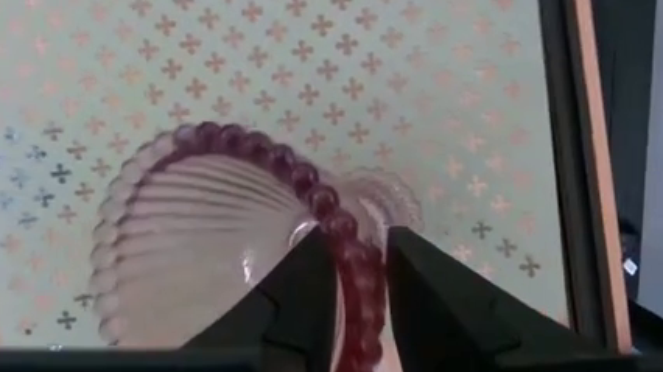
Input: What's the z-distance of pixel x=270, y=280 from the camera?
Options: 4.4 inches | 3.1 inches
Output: 3.1 inches
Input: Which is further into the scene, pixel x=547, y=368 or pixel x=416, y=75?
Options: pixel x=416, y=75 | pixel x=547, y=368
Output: pixel x=416, y=75
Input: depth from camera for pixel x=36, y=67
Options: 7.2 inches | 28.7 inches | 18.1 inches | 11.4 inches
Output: 7.2 inches
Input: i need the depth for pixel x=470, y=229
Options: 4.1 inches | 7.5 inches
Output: 7.5 inches
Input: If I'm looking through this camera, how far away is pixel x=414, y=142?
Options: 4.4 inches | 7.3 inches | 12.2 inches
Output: 7.3 inches
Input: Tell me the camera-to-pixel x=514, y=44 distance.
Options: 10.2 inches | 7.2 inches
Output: 7.2 inches
